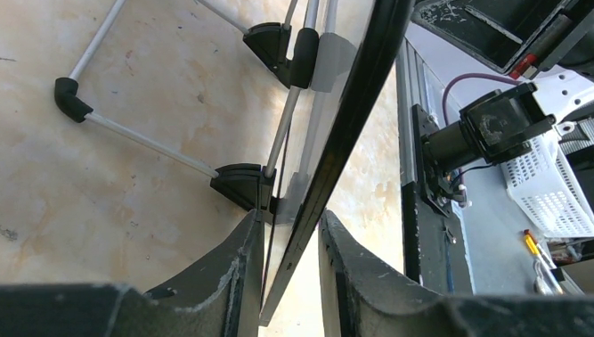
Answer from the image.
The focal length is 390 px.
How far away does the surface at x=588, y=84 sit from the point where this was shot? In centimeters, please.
47.1 cm.
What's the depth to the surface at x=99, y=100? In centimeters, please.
22.1 cm.
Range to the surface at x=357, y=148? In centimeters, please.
43.6 cm.
